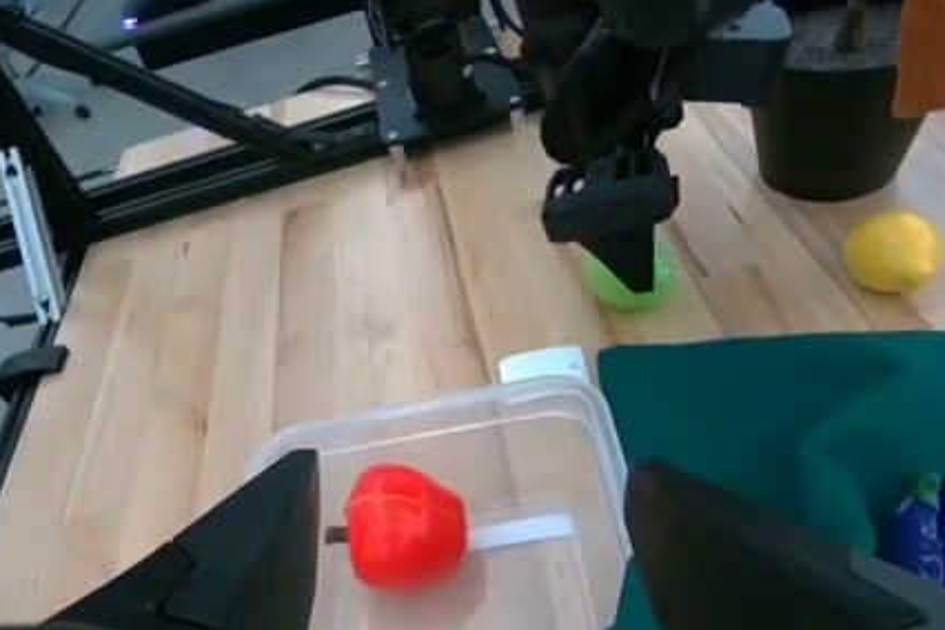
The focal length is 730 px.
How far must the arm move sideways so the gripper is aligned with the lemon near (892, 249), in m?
right: 0.251 m

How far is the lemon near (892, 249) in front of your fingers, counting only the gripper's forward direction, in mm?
281 mm

